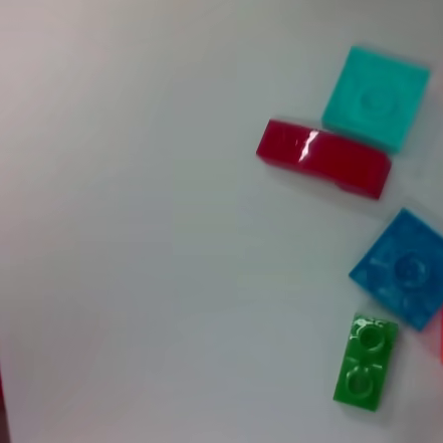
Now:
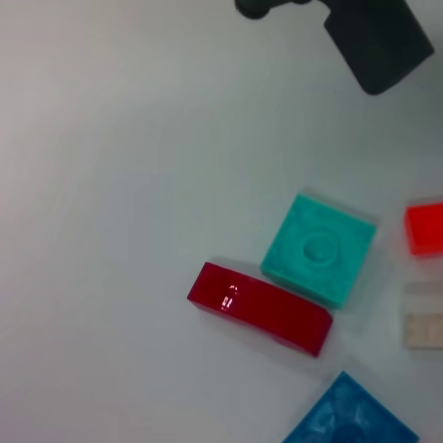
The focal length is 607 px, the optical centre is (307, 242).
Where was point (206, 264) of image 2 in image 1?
[270, 121]
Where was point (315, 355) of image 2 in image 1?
[377, 197]
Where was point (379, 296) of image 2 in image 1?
[434, 140]
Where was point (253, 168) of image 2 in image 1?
[307, 25]
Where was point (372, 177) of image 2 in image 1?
[424, 23]
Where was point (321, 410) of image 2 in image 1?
[385, 243]
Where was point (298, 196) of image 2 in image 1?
[353, 49]
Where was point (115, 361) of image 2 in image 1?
[199, 213]
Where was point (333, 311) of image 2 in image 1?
[391, 156]
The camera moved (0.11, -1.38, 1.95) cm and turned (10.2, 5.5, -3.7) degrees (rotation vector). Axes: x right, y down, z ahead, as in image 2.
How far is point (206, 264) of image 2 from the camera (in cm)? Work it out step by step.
In image 1: (270, 121)
Lens distortion: small
Corrected for the turn = (270, 121) rotated by (-10.2, -5.5, 3.7) degrees = (217, 226)
Shift in y = 226 − 264 = -38 px
Pixels from centre = 226 − 242 = -16 px
Depth = (focal length × move down − pixels from centre × move ahead) / shift = (607 × (-1.38) − (-16) × 1.95) / (-38) = (-837.66 − (-31.2)) / (-38) = -806.46 / (-38) = 21.2 cm
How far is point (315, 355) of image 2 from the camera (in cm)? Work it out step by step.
In image 1: (377, 197)
Lens distortion: small
Corrected for the turn = (377, 197) rotated by (-10.2, -5.5, 3.7) degrees = (318, 308)
Shift in y = 308 − 355 = -47 px
Pixels from centre = 308 − 242 = 66 px
Depth = (focal length × move down − pixels from centre × move ahead) / shift = (607 × (-1.38) − 66 × 1.95) / (-47) = (-837.66 − 128.7) / (-47) = -966.36 / (-47) = 20.6 cm
